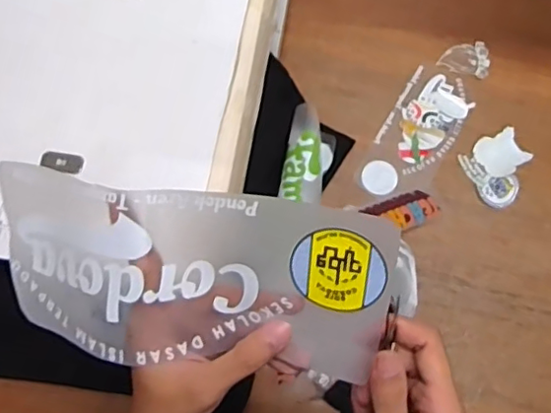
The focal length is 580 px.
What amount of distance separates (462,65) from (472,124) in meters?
0.105

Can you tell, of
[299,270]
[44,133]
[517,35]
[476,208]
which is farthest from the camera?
[517,35]

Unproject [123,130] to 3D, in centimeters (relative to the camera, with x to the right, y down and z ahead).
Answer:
(-18.0, -9.0, 71.2)

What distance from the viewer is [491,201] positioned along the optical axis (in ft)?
2.788

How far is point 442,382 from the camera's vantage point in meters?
0.326

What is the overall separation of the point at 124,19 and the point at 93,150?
0.182 meters

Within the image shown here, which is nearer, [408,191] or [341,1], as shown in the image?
[408,191]

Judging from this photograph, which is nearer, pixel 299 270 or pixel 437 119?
pixel 299 270

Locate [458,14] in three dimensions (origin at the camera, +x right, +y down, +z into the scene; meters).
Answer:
(0.305, -0.319, 0.954)

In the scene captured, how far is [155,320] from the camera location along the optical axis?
0.345 m

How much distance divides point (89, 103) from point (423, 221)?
0.473 m

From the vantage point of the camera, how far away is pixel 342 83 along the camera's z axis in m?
0.919

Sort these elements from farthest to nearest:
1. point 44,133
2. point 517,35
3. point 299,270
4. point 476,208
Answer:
1. point 517,35
2. point 476,208
3. point 44,133
4. point 299,270

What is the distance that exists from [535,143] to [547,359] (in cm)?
32.4

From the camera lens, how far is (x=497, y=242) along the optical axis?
84.0cm

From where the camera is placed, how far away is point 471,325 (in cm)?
79.5

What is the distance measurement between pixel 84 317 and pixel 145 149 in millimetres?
380

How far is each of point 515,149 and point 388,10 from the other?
31.1 cm

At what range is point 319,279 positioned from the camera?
323 millimetres

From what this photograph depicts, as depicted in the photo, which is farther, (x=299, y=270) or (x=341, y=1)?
(x=341, y=1)

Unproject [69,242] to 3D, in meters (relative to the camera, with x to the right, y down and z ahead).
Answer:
(-0.117, 0.021, 0.342)

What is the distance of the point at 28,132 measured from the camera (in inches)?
28.00

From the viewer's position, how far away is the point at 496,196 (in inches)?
33.46
